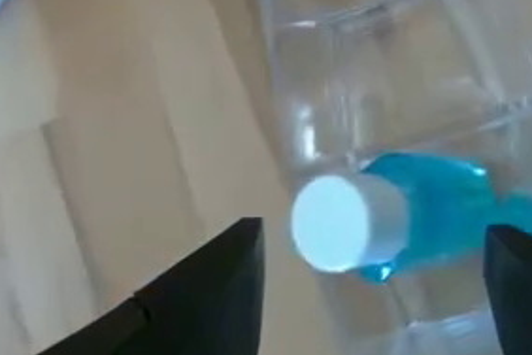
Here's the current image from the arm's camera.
Q: Guess how far the white cap at (349, 206) is from the lens.
A: about 148mm
Q: How wide do my fingers need to spread to hold the white cap at (349, 206)?
A: about 30mm
